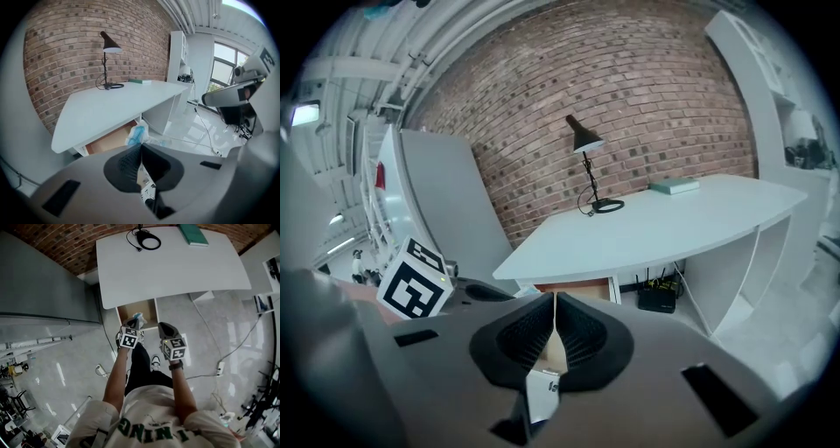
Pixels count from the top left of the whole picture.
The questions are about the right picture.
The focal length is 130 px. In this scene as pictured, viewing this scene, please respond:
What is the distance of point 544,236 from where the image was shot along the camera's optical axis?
1.746 feet

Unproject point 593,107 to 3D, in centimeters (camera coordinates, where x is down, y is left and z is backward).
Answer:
(-65.7, -19.1, -58.0)

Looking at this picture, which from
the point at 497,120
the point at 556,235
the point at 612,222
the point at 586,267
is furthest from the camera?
the point at 497,120

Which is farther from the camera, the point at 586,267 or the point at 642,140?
the point at 642,140

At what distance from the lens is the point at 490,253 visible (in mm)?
754

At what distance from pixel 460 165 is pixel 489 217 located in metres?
0.377

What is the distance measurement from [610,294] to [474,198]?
2.762ft

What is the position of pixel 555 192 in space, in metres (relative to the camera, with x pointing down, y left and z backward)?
(-0.209, 0.025, -0.809)

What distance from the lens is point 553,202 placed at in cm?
83.5

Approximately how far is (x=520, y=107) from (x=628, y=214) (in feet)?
2.860

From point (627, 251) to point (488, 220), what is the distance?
81.5 cm

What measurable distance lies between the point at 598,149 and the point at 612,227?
1.670 ft

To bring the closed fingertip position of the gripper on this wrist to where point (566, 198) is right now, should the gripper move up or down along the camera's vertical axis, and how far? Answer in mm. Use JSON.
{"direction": "up", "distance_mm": 223}

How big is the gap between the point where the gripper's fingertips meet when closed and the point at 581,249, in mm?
246

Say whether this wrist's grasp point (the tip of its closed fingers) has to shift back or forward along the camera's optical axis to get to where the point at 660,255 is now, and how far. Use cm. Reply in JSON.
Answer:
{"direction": "forward", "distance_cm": 10.6}

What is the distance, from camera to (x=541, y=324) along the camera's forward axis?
8.5cm

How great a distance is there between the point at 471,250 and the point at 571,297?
72.5 centimetres

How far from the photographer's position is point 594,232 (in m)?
0.410

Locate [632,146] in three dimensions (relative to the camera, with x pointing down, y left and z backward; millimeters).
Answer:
(-445, -405, -619)

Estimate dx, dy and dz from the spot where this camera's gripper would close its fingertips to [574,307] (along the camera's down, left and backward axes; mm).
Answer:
(1, -17, 25)

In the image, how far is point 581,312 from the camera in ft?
0.242

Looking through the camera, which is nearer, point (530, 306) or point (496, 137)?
point (530, 306)

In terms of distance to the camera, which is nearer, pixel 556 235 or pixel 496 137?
pixel 556 235

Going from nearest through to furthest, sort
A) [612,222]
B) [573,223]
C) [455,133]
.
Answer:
[612,222] < [573,223] < [455,133]

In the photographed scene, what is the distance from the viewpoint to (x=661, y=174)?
2.069 ft

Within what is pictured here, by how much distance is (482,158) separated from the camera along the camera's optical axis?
0.813 metres

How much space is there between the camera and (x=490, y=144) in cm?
76.8
